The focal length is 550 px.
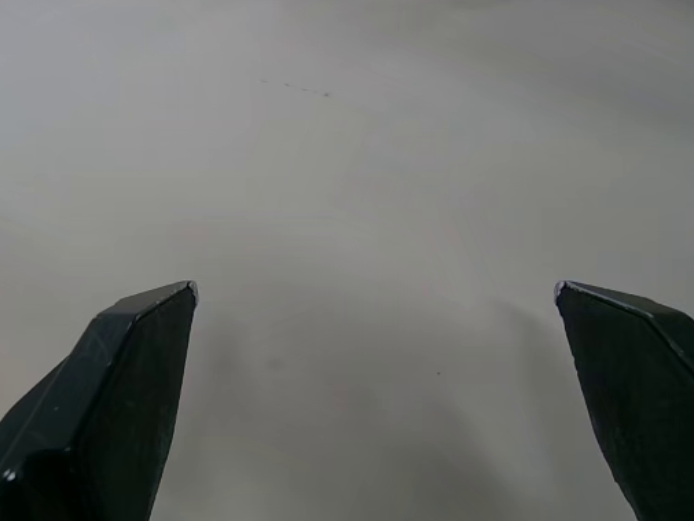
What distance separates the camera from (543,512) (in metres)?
0.096

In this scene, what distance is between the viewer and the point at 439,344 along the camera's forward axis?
0.406ft

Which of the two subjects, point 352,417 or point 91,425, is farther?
point 352,417

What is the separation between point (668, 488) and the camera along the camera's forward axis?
0.231 ft

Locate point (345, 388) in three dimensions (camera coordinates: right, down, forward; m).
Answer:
(0.000, 0.028, 0.120)

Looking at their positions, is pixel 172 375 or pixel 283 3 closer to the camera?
pixel 172 375

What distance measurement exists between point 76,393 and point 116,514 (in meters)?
0.016

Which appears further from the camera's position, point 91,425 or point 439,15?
point 439,15

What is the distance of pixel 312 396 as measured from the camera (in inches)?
4.65

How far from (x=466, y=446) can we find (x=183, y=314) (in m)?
0.061

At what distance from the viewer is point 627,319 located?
8.1cm

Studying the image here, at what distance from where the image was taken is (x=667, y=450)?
0.071 m

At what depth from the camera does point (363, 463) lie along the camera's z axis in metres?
0.109

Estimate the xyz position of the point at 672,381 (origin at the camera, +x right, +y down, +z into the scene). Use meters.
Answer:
(0.042, 0.016, 0.070)

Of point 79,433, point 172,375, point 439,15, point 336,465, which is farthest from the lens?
point 439,15

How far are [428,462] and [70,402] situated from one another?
7.2cm

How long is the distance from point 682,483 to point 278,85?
172 millimetres

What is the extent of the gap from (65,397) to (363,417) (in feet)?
0.222

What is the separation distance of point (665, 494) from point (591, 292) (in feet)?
0.110

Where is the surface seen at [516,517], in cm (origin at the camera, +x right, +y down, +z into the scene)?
(3.1, 4.7, 9.7)

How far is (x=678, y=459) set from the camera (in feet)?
0.226

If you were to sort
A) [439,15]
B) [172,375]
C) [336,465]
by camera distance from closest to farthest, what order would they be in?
[172,375] → [336,465] → [439,15]

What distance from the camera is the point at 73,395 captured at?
6.2 centimetres
